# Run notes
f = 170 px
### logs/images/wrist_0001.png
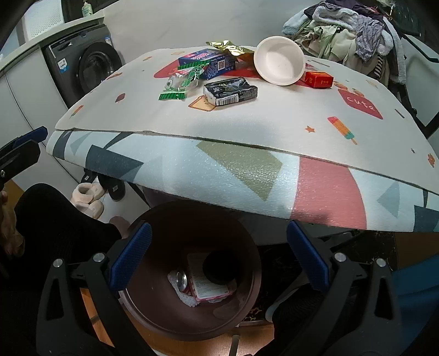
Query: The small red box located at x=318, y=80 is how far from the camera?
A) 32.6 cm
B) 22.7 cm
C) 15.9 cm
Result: B)
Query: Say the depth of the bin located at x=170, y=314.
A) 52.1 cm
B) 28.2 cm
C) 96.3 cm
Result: B)
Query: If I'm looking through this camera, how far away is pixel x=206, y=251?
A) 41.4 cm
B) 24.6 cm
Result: A)
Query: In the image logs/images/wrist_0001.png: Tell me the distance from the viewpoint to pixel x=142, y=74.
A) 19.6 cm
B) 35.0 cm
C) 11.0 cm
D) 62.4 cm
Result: B)
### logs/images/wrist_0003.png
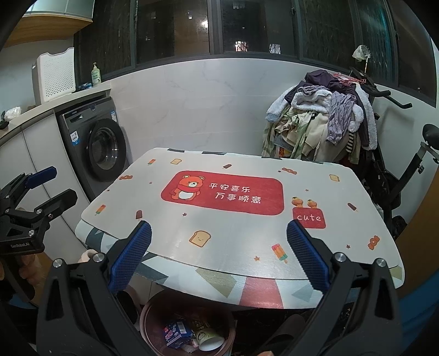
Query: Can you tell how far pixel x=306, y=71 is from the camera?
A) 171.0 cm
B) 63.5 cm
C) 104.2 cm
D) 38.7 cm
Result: C)
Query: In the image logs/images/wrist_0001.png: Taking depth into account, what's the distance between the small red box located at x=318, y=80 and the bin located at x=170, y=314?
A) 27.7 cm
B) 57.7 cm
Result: B)
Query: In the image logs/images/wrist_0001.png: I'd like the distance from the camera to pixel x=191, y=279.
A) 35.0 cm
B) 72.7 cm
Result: A)
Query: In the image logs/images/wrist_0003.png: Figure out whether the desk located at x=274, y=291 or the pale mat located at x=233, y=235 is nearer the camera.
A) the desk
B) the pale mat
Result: A)
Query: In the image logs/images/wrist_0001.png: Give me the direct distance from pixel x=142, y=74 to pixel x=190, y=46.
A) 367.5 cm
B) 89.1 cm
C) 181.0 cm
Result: B)
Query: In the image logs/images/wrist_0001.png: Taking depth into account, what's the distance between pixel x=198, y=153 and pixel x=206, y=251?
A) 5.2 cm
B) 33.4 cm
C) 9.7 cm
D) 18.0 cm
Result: B)
